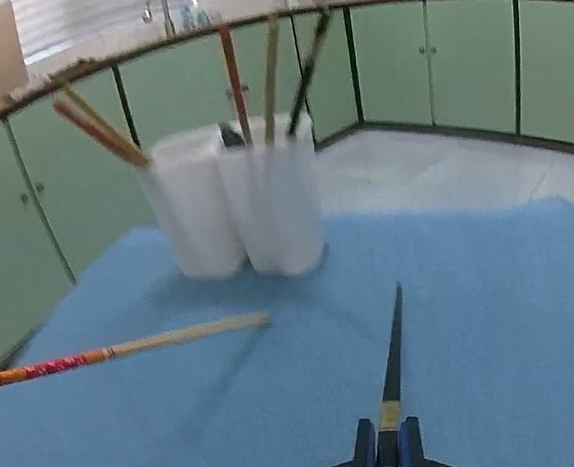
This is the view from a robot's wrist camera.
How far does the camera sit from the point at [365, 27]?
2.25 m.
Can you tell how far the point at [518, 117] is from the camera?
1.90 m.
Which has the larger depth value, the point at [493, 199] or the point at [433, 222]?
The point at [493, 199].
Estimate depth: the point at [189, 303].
0.39 m.
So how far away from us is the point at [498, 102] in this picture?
1.95 m.
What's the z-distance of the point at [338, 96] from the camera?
2.39 m.
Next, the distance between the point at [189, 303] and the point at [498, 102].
2.05 m.
